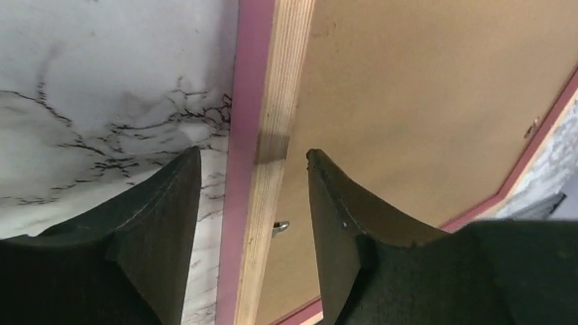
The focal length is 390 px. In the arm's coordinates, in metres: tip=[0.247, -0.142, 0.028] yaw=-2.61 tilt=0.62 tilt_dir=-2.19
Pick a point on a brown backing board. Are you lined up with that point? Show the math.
Brown backing board: pixel (448, 41)
Where the gripper would land if lowered vertically: (254, 157)
Gap right in the image ≈ 0.117 m
Gap up in the image ≈ 0.016 m
Image right, in the arm's axes = (cos(yaw), sin(yaw)) = (cos(-2.61), sin(-2.61)) = (-0.862, -0.507)
Image up, in the arm's axes = (-sin(yaw), cos(yaw)) = (0.507, -0.862)
Move = gap right × image right + gap up × image up = 0.117 × (-0.862, -0.507) + 0.016 × (0.507, -0.862) = (-0.093, -0.073) m
Target = tip + move = (0.247, -0.142) + (-0.093, -0.073) = (0.154, -0.215) m
Distance to move = √((-0.093)² + (-0.073)²) = 0.118 m
Lined up (within 0.02 m)? 0.118 ≥ 0.02, so no
